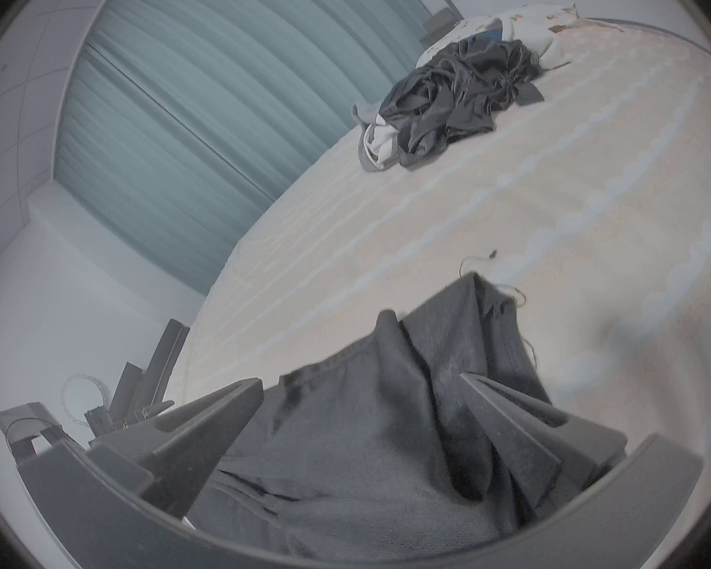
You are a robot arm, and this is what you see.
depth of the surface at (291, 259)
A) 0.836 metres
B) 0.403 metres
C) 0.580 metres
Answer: B
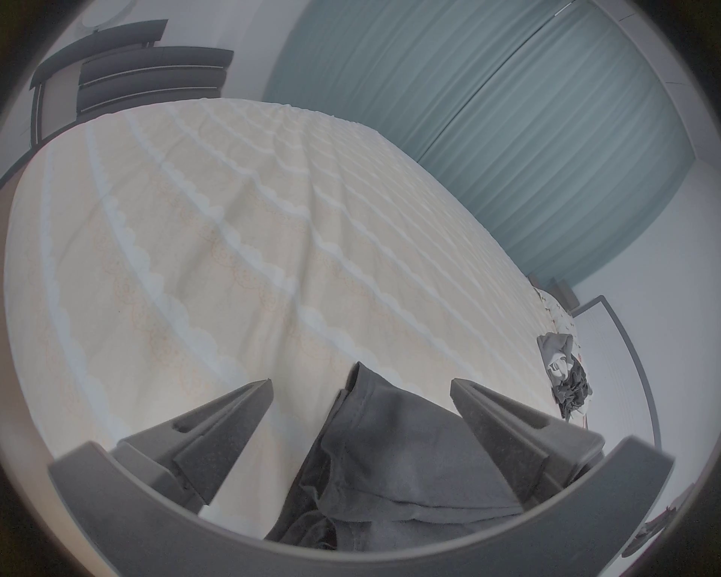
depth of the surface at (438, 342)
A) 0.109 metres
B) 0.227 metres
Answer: B
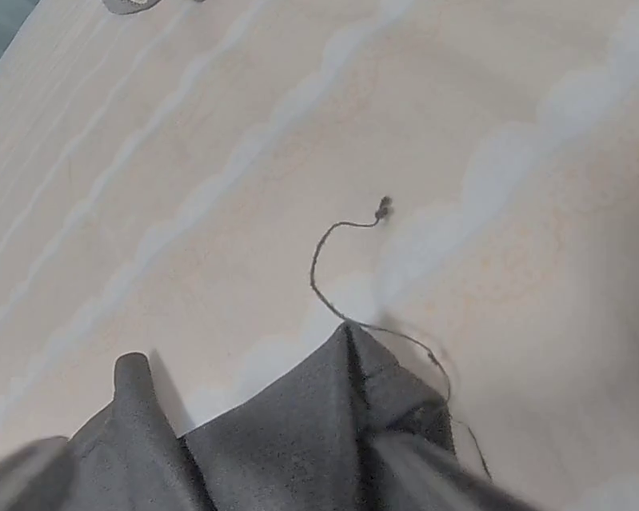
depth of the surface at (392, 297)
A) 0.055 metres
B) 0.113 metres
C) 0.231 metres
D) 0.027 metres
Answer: B
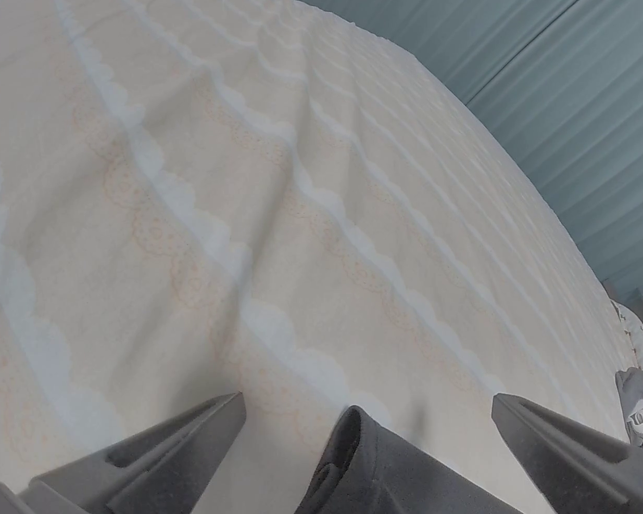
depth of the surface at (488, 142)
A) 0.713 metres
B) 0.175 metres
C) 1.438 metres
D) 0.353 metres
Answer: A
